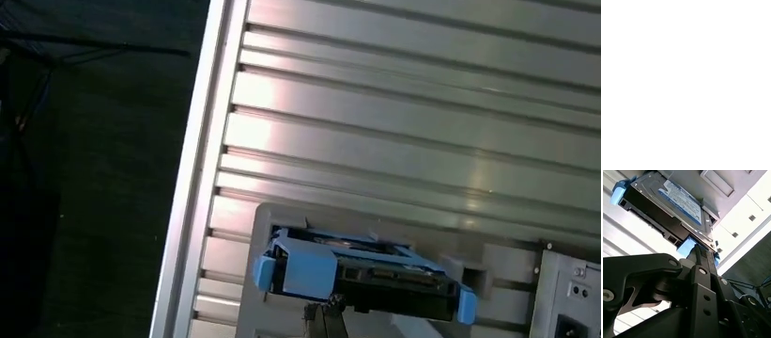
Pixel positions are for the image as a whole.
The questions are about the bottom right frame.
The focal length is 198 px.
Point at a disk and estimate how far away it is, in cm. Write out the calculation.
Pixel: (672, 199)
Endpoints: (642, 175), (710, 228)
Size in the image = sqrt((710 - 642)^2 + (228 - 175)^2) = 86 px
Physical size ≈ 9.6 cm
Distance = focal length * physical size / size in the image = 198 * 9.6 / 86 = 22.1 cm
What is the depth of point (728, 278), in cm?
136.6
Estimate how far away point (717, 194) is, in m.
0.305
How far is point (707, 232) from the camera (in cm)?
21.5
